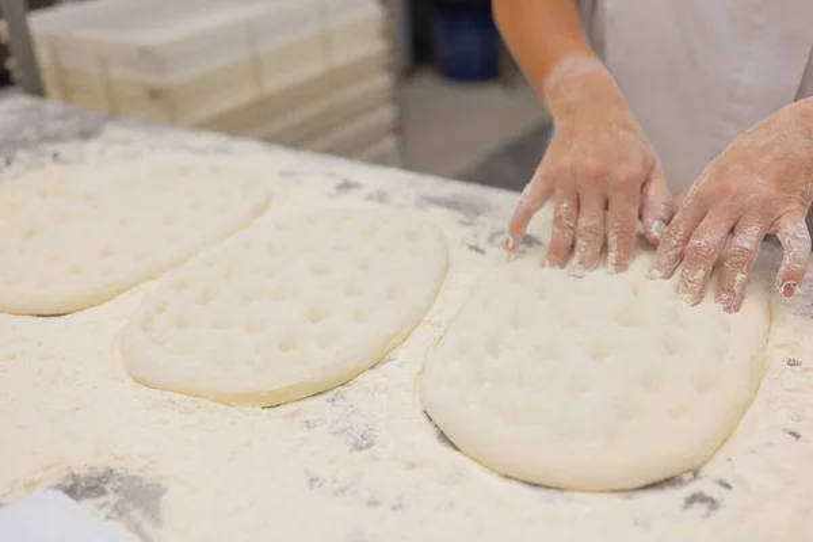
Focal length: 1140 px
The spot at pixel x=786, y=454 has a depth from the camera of 78.0 cm.
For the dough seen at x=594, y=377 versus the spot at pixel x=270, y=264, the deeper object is the spot at pixel x=270, y=264.
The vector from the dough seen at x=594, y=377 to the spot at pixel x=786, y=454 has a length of 14.1 cm.
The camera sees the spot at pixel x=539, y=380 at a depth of 83.0 cm.
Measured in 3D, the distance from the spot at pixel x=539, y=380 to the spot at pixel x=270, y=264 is 28.2 cm.
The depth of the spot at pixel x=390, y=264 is 97.7 cm.
